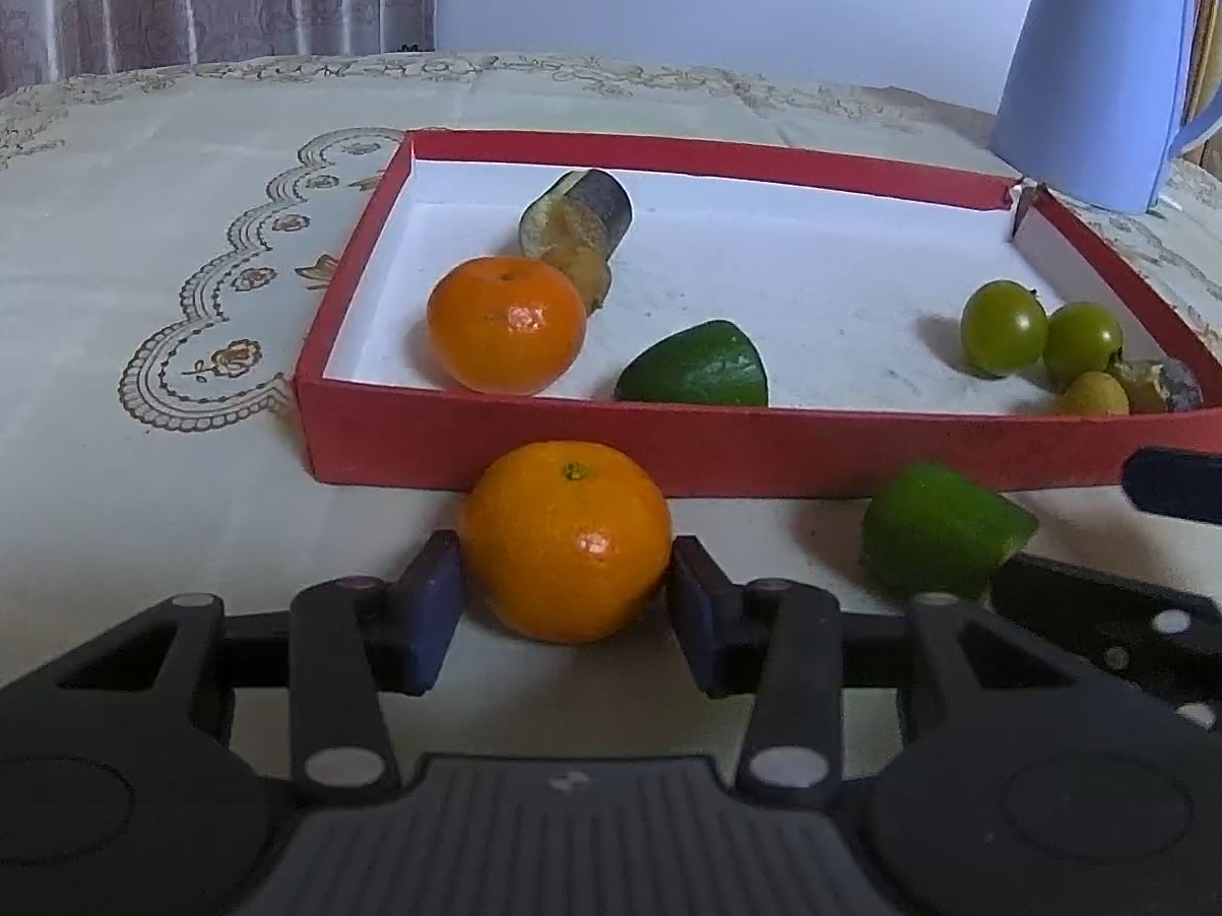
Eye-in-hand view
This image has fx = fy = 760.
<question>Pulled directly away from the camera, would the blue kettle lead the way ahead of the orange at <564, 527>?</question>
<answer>yes</answer>
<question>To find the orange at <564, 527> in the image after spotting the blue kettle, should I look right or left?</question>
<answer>left</answer>
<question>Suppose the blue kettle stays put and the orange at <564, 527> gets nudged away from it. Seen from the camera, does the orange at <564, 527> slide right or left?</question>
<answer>left</answer>
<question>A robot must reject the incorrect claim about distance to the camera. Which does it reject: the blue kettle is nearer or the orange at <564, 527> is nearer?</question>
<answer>the blue kettle is nearer</answer>
